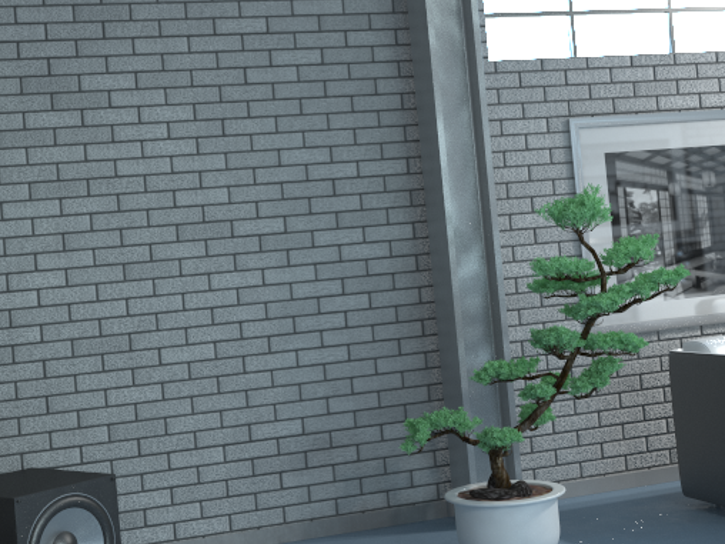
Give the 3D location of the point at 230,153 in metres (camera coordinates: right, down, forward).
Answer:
(-0.56, -0.50, 5.33)

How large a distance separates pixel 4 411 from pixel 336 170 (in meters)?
1.72

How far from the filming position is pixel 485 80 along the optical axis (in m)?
5.75

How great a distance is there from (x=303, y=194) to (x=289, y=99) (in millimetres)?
417

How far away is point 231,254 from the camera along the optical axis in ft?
17.5

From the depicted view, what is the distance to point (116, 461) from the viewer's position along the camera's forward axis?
514 cm

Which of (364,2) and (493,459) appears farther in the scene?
(364,2)

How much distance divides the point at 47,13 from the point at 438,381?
231cm

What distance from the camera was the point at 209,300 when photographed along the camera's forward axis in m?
5.29

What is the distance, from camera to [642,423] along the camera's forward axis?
19.7 feet

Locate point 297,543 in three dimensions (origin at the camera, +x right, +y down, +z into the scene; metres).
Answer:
(-0.27, 1.14, 5.35)

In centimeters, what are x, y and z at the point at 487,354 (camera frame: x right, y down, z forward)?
(53, 35, 549)

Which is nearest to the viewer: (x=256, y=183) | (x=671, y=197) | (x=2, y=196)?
(x=2, y=196)

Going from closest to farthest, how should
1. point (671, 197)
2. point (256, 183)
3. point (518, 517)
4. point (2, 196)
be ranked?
point (518, 517), point (2, 196), point (256, 183), point (671, 197)

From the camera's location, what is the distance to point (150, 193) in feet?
17.1

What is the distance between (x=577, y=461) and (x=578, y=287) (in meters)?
1.52

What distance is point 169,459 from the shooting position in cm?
522

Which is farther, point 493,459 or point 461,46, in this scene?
point 461,46

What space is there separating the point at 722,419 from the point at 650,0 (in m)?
2.24

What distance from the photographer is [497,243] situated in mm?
5418

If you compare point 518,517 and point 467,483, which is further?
point 467,483

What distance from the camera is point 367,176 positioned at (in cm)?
554

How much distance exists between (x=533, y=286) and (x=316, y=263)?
1160 mm
